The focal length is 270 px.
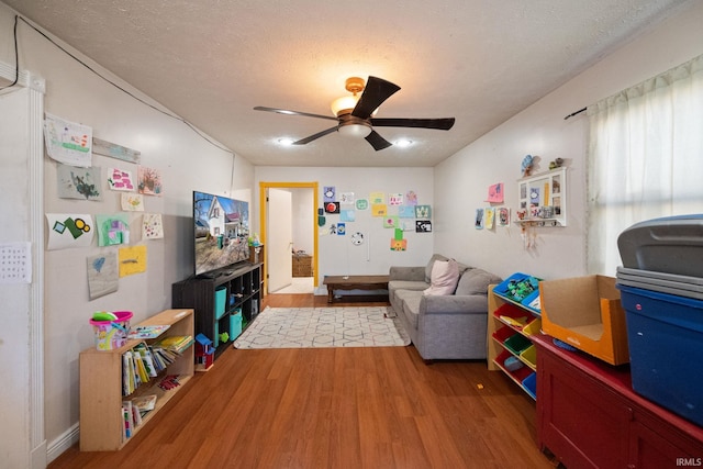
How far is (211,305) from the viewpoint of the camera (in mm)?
2596

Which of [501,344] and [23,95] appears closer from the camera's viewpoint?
[23,95]

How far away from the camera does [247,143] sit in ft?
11.4

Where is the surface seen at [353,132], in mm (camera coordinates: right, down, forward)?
(12, -761, 2033)

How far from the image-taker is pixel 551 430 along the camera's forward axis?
1.49m

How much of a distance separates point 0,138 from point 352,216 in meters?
3.99

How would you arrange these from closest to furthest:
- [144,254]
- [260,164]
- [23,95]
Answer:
[23,95] → [144,254] → [260,164]

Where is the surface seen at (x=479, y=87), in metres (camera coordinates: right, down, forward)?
(0.97, -1.12, 2.07)

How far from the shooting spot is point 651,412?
1002 mm

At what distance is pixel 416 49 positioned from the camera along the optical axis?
1.62 meters

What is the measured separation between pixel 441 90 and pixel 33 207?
8.60 ft

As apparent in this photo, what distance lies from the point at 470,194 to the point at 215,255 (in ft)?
10.4

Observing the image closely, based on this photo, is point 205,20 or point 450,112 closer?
point 205,20

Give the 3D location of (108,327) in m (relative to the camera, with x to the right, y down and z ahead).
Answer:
(-1.46, 0.56, 1.64)

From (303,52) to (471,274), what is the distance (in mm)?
2593

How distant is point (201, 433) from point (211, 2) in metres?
2.42

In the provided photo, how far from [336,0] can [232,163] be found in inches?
122

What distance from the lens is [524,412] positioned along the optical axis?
194cm

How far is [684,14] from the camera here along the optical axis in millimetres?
1320

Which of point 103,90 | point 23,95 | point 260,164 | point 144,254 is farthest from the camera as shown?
point 260,164

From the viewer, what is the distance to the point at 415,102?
2.33m

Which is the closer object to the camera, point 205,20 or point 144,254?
point 205,20

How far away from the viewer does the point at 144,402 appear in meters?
1.90
